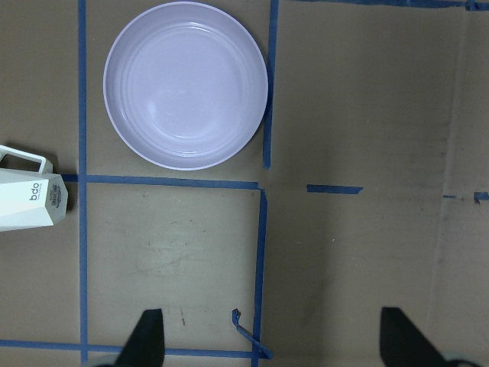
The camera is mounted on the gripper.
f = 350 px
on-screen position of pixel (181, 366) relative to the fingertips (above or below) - below
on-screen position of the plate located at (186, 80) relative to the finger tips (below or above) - above
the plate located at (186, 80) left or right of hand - left
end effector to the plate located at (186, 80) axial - 0.30 m
